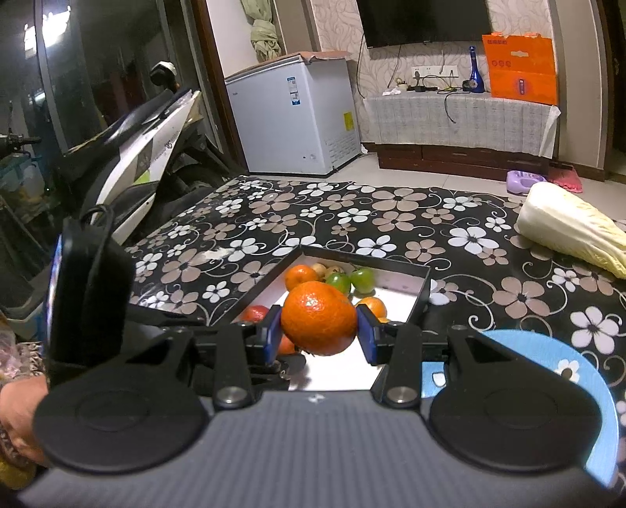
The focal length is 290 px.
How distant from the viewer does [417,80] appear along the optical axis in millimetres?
1769

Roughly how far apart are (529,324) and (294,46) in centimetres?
257.7

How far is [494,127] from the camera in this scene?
131.4 centimetres

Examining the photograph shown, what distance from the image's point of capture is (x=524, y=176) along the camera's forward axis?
4.178 ft

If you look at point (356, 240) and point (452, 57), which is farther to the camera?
point (452, 57)

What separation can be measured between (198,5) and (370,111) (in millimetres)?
1642

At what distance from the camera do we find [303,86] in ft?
5.431

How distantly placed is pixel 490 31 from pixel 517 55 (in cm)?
45.6

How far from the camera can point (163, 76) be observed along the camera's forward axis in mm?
1078

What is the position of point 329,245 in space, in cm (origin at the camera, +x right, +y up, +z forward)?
(1.7, -0.7, 43.8)

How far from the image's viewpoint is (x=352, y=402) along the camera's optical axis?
5.4 cm

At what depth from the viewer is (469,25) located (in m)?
1.298

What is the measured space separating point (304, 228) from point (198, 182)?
110.4 centimetres

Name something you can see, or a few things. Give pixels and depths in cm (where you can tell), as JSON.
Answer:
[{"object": "orange", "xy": [318, 319], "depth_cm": 12.0}, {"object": "patterned sleeve", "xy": [11, 451]}]

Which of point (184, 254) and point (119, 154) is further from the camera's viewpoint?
point (119, 154)

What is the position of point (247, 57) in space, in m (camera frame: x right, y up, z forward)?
(-0.607, 1.588, 2.105)

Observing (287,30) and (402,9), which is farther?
(287,30)

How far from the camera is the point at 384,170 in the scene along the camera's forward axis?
6.266ft
